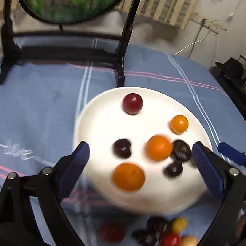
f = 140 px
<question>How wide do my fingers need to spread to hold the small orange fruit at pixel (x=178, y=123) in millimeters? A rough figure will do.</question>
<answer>39</answer>
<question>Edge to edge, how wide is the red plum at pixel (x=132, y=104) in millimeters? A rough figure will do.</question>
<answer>41</answer>
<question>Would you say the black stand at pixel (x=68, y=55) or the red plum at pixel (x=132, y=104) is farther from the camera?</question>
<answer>black stand</answer>
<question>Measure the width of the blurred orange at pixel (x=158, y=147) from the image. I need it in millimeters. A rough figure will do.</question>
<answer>46</answer>
